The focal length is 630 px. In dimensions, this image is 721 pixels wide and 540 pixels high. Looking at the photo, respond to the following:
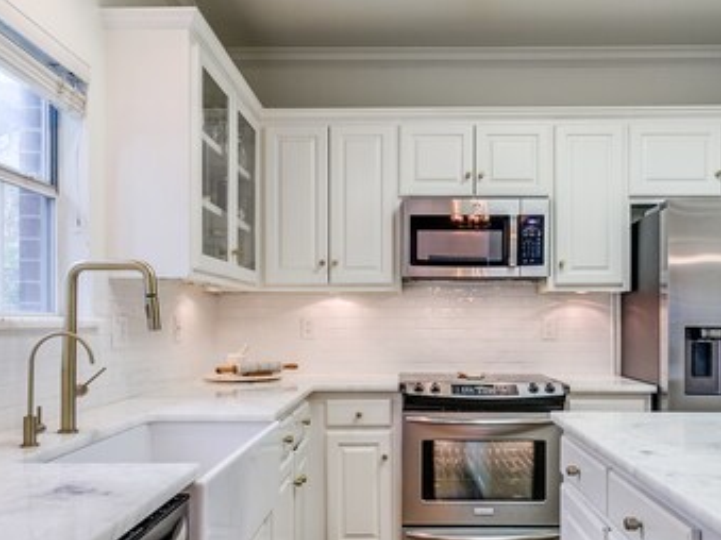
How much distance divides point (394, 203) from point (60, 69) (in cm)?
171

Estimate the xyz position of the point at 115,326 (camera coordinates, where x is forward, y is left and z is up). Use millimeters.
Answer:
(2406, 904, -217)

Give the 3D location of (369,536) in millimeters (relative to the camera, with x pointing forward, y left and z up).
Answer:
(2969, -45, -1293)

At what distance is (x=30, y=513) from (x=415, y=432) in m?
2.13

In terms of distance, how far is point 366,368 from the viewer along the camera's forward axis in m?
3.61

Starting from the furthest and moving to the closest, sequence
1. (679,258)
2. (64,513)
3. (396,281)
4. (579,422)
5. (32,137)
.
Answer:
(396,281)
(679,258)
(32,137)
(579,422)
(64,513)

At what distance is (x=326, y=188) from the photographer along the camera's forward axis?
341 centimetres

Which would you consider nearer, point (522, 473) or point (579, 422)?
point (579, 422)

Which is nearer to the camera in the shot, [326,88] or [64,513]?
[64,513]

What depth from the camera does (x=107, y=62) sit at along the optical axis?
242cm

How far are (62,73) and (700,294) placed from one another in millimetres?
2715

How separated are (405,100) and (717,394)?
2.30 m

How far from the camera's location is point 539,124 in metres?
3.34

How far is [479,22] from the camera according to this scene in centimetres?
339

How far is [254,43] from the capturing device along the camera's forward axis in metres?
3.75

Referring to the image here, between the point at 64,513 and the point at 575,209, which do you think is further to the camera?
the point at 575,209

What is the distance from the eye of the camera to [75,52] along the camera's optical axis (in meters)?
2.22

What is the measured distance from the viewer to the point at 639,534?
131cm

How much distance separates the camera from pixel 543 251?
10.5ft

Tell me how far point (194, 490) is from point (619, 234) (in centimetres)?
266

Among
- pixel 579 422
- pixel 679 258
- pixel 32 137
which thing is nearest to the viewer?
pixel 579 422

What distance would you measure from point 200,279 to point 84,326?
0.48m

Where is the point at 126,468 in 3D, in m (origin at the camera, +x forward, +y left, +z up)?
(1.28, 0.47, -0.40)
